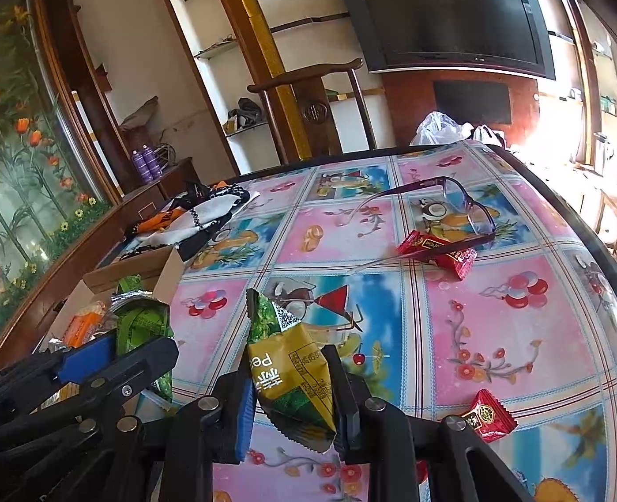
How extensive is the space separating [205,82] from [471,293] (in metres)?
1.51

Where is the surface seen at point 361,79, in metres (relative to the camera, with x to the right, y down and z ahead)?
(0.308, -0.955, 1.265)

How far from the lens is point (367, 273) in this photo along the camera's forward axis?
245 millimetres

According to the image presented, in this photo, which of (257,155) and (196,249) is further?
(257,155)

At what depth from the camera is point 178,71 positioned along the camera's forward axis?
1.27m

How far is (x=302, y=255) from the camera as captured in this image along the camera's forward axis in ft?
0.96

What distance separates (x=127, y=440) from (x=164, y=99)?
1912 mm

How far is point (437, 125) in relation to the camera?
1.20 meters

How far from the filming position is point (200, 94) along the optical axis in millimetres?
1369

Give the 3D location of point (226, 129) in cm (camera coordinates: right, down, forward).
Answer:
(-43.1, -67.2, 132.7)

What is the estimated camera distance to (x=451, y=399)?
0.429ft

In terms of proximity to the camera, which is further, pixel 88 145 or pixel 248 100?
pixel 248 100

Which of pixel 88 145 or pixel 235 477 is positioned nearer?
pixel 235 477

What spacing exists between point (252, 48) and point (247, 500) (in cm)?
161.0

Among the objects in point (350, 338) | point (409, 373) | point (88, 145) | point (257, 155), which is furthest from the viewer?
point (257, 155)

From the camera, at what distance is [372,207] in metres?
0.34

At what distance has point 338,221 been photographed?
1.100 feet

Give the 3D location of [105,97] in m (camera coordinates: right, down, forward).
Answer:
(-1.149, -0.959, 1.071)

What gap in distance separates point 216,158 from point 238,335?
1.64m

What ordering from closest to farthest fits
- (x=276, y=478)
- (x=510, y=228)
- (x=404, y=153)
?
(x=276, y=478) → (x=510, y=228) → (x=404, y=153)

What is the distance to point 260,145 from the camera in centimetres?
148.9

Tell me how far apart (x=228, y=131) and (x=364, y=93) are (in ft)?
2.54

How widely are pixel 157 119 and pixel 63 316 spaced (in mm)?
1677
